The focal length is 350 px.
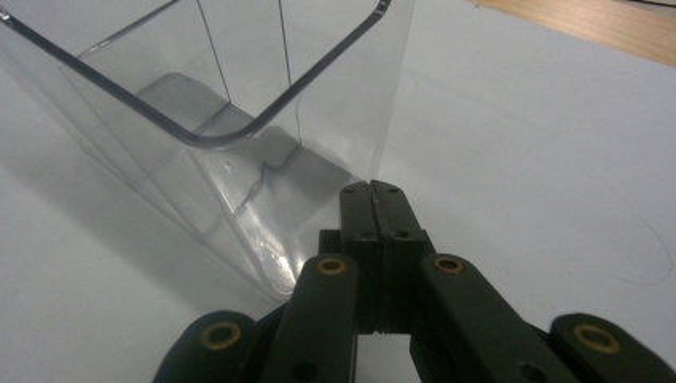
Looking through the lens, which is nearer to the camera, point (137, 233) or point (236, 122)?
point (137, 233)

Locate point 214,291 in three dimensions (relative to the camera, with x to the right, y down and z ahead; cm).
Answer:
(-4.3, 3.5, 12.1)

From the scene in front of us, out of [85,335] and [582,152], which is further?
[582,152]

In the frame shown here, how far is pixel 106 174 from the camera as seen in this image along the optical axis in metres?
0.146

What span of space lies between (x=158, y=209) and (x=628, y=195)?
0.193m

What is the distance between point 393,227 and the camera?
0.269ft

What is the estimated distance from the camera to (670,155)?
0.154 meters

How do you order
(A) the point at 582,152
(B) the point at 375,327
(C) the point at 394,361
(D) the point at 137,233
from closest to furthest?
(B) the point at 375,327
(C) the point at 394,361
(D) the point at 137,233
(A) the point at 582,152

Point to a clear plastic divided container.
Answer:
(208, 120)

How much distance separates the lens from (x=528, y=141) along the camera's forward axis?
158 mm

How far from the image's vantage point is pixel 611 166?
151mm

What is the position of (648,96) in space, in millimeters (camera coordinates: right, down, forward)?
(157, -48, 174)

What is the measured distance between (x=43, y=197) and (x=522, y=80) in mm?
227

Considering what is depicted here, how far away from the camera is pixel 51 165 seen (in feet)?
0.487

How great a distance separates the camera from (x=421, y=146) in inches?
6.14

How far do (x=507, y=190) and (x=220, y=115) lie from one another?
0.133 metres

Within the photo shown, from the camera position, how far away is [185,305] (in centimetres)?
11.8

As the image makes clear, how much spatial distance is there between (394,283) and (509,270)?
0.070m
